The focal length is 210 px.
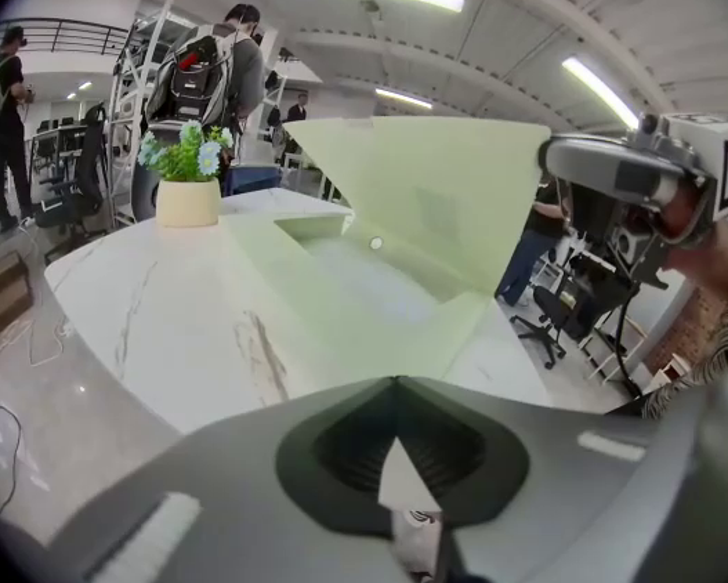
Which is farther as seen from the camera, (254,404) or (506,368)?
(506,368)

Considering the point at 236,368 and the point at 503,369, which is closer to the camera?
the point at 236,368

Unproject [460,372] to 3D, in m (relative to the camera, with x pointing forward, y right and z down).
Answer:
(0.210, 0.106, 0.092)

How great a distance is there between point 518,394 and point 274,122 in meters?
3.644

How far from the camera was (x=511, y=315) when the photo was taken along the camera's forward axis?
1.982 meters

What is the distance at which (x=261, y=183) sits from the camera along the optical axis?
1.733 meters

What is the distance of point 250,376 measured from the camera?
15.6cm

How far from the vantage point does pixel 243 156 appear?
8.359 ft

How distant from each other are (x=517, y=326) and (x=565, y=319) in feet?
1.772

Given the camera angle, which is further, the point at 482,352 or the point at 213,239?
the point at 213,239

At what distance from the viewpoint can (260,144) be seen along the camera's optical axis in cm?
244.9

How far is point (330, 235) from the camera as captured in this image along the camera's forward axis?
1.265 ft

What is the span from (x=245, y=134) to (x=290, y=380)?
12.502ft

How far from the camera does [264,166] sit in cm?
168.3

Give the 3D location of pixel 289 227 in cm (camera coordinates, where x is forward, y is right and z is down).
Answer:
(31.0, -11.8, -9.9)

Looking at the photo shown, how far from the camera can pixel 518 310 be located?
2.152 meters

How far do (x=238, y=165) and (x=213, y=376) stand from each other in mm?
1846
